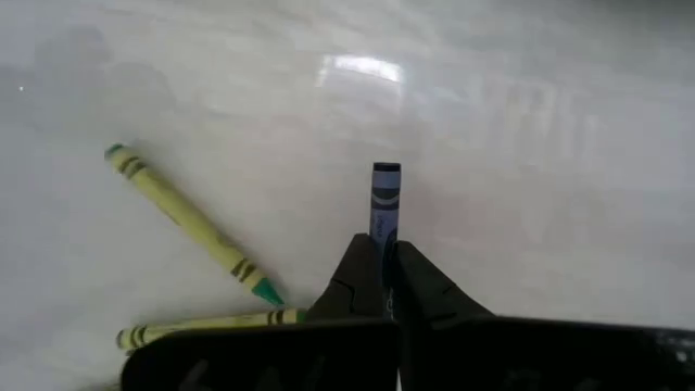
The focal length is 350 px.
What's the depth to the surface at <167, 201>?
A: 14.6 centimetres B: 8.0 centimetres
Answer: A
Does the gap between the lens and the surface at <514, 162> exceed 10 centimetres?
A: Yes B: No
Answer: A
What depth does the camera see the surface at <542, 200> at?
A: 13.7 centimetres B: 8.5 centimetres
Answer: A
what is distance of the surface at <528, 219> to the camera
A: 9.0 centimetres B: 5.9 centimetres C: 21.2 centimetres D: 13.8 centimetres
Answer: D
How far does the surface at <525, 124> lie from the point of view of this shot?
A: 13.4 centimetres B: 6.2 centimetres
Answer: A
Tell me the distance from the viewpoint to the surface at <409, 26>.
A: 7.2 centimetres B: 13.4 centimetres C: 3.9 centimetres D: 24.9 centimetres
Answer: B
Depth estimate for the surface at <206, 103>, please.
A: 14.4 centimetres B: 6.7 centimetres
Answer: A
